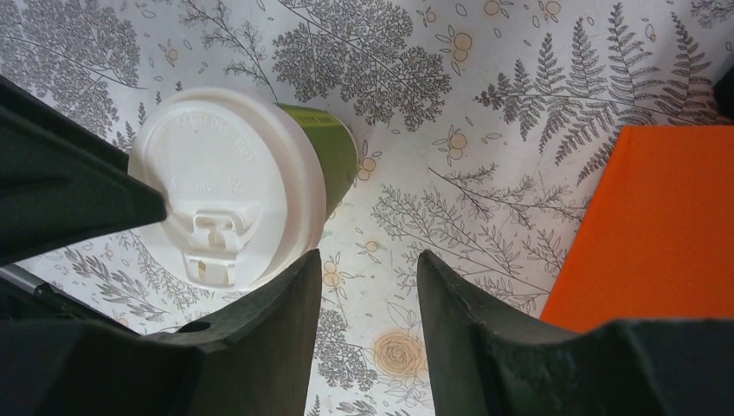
To line up with the lidded cup seen at <234, 182>, the gripper must shift left.
The z-distance from the camera to the lidded cup seen at <234, 182> is 5.8 in.
